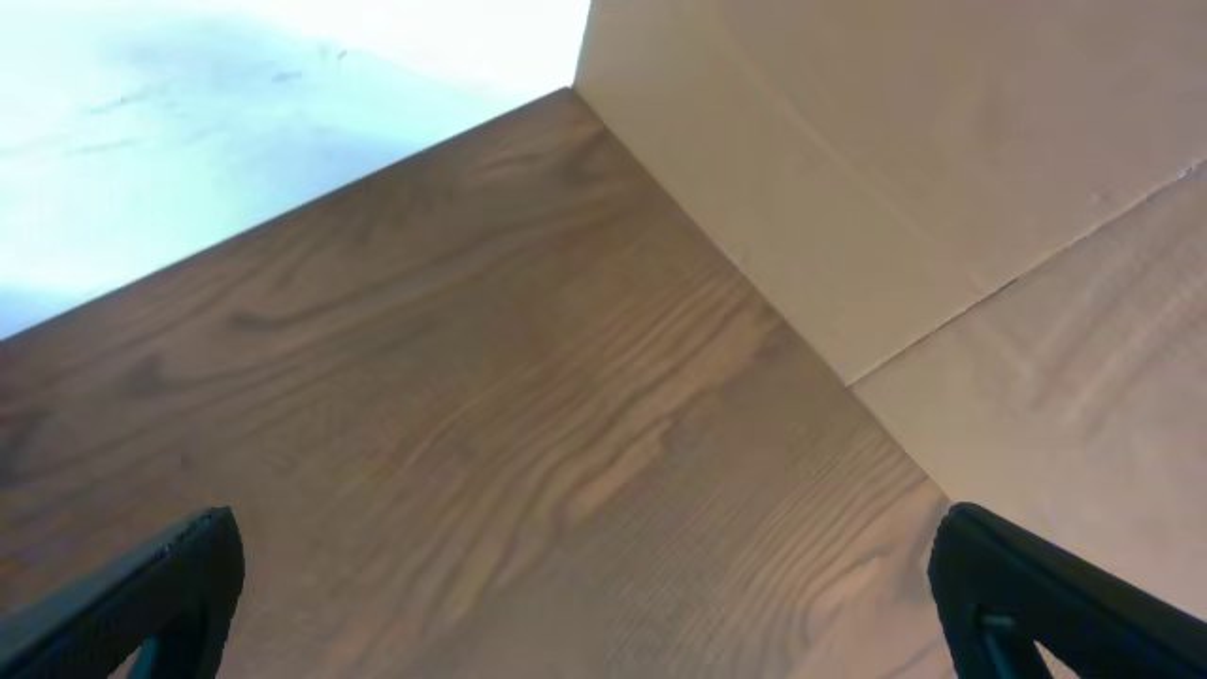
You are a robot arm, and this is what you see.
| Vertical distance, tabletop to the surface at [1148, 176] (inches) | 11.2 |
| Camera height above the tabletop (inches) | 18.5 |
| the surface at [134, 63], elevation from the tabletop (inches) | 6.8 |
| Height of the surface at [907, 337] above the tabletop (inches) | 4.0 |
